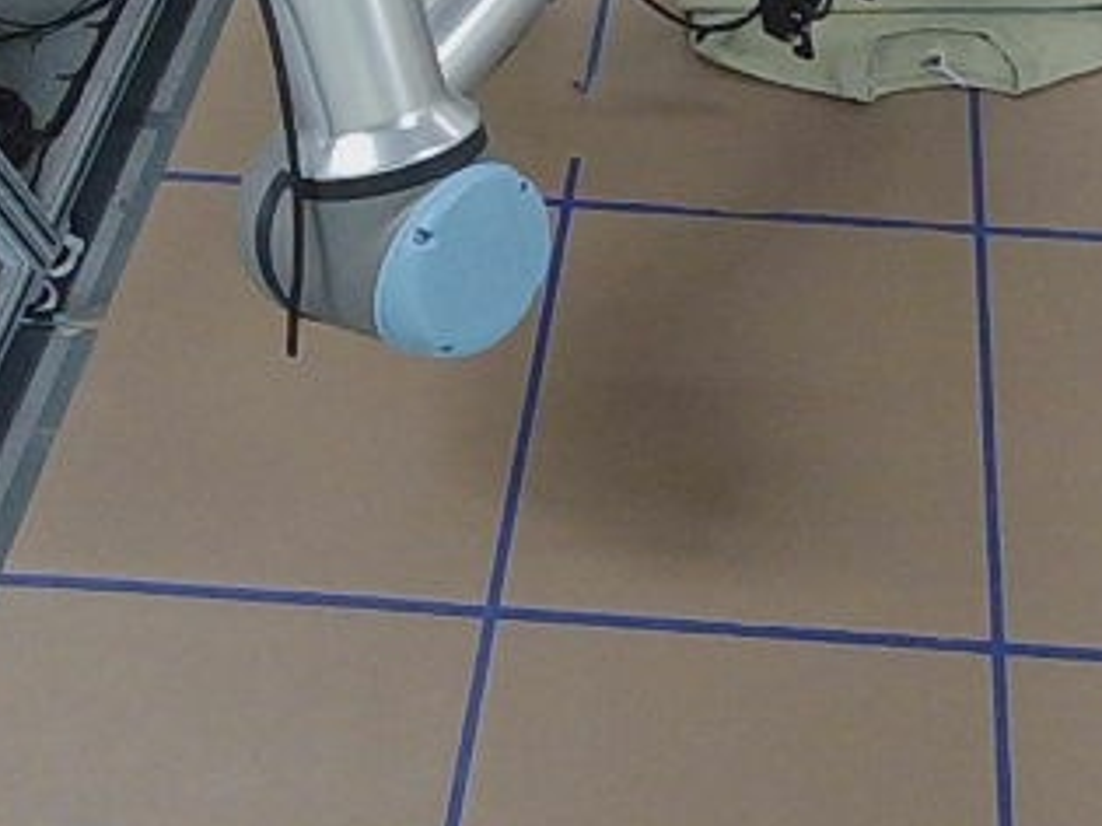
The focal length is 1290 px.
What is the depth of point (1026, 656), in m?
1.001
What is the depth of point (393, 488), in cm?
107.8
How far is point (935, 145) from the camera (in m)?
1.297
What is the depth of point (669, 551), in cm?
104.9
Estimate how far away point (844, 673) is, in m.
0.993
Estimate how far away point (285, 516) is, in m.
1.065
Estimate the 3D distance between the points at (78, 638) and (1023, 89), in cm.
98.9
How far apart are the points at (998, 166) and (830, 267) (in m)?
0.211
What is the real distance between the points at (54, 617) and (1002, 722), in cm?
74.0
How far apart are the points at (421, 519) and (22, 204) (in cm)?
134.0
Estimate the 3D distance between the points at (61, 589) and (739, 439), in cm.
55.6
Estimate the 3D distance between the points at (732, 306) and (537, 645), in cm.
34.7
